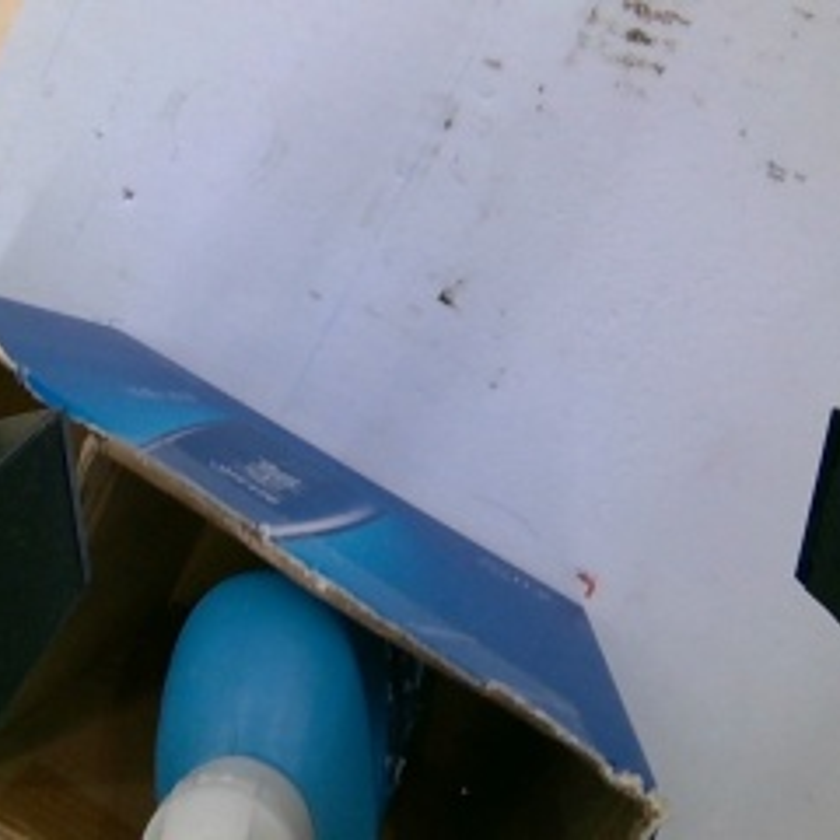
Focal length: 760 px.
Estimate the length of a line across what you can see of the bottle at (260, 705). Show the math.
Actual size ≈ 5.7 cm
Edge pixels: (162, 705), (397, 705)
Apparent size = 397 - 162 = 235 px
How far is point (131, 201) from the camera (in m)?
0.35
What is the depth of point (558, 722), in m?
0.17
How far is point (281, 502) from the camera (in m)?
0.21
